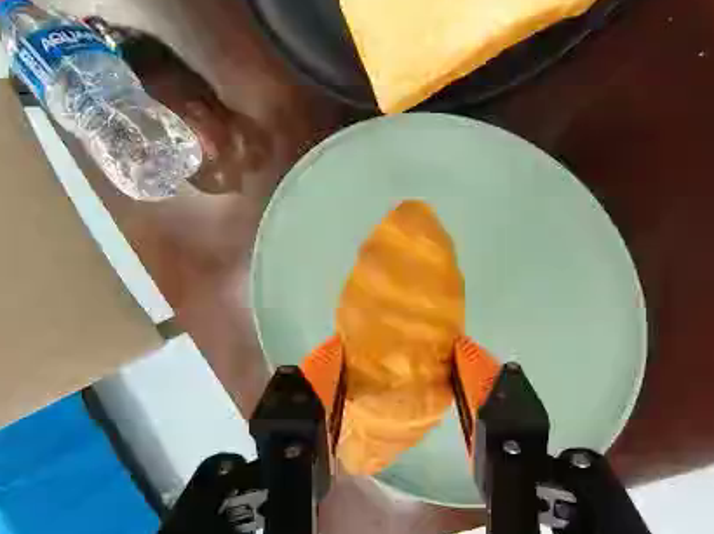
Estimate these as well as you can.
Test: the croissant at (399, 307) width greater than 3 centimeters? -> yes
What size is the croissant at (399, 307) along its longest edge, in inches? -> 4.3 inches
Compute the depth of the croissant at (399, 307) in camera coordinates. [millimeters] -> 168 millimeters
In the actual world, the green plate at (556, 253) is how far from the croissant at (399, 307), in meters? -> 0.109 meters
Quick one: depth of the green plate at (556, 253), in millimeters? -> 230 millimeters
